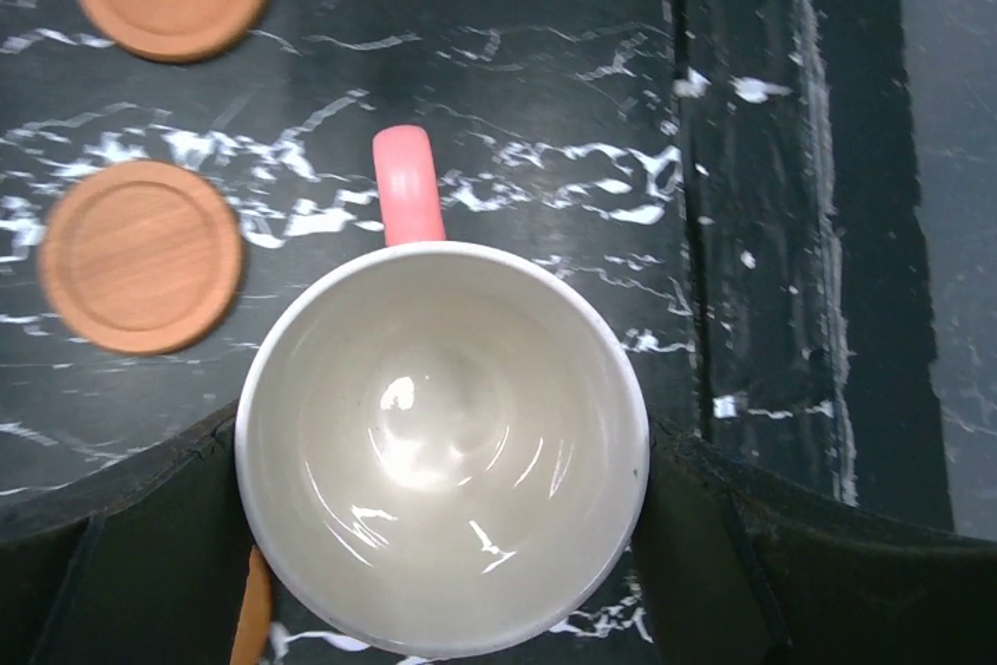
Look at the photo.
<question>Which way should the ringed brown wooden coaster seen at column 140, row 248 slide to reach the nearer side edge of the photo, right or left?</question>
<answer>left</answer>
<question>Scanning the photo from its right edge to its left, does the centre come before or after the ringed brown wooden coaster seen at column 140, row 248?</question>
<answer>before</answer>
